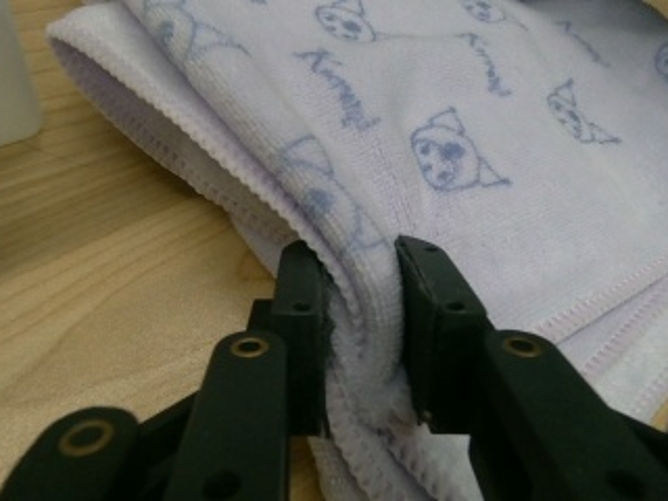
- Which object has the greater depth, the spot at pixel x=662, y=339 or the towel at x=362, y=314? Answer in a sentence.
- The spot at pixel x=662, y=339 sits farther back.
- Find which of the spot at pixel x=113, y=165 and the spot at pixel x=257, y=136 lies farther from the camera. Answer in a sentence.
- My answer is the spot at pixel x=113, y=165.
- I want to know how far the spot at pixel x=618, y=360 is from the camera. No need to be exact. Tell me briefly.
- Around 115 mm.
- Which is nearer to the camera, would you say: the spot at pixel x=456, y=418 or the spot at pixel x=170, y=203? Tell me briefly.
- Going with the spot at pixel x=456, y=418.
